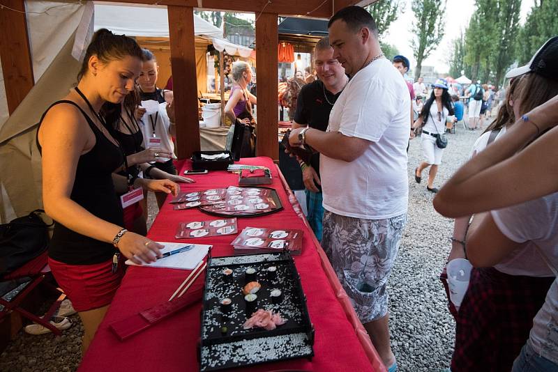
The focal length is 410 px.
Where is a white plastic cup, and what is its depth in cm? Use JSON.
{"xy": [458, 279], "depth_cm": 125.6}
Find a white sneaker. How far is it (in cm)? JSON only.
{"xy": [44, 329], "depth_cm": 180.4}
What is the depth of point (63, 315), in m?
1.92
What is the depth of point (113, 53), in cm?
119.1
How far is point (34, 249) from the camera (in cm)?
178.8
